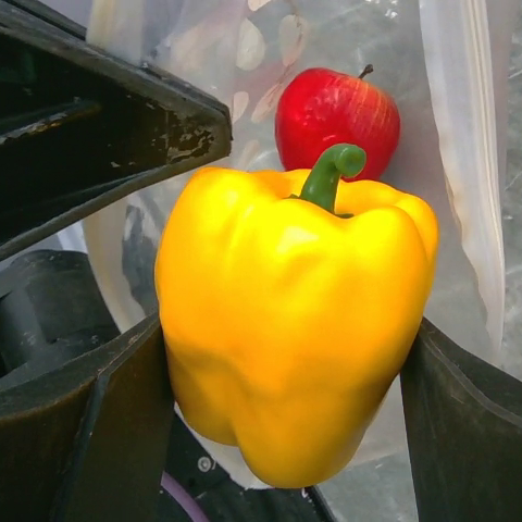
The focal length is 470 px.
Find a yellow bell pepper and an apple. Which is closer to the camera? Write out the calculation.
Yellow bell pepper: pixel (297, 315), depth ≈ 9.9 cm
Apple: pixel (337, 109), depth ≈ 26.6 cm
Compare the depths: 9.9 < 26.6
Closer: yellow bell pepper
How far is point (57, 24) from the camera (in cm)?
10.5
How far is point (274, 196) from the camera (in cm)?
10.8
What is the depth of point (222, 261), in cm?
10.4
